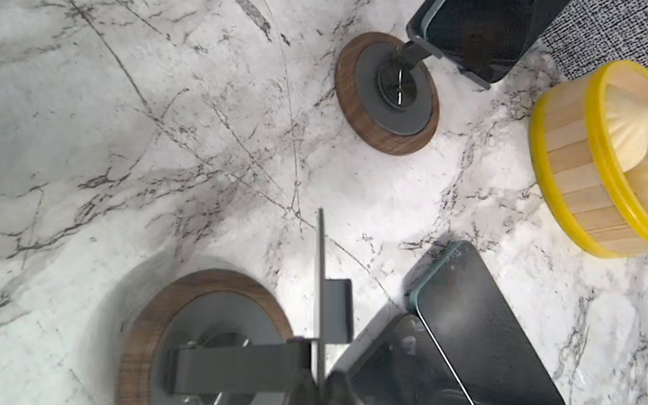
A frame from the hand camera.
[INFO] the phone stand at (387, 94)/the point at (270, 290) closer to camera: point at (270, 290)
[INFO] depth reading for the dumpling steamer at (617, 162) (centimetres): 34.0
[INFO] deeper of the point at (327, 186) and the point at (45, 42): point at (327, 186)
[INFO] lens-to-point at (267, 247) distance (centimetres): 25.8
[INFO] the point at (627, 166) vs the point at (278, 263) nearer: point at (278, 263)
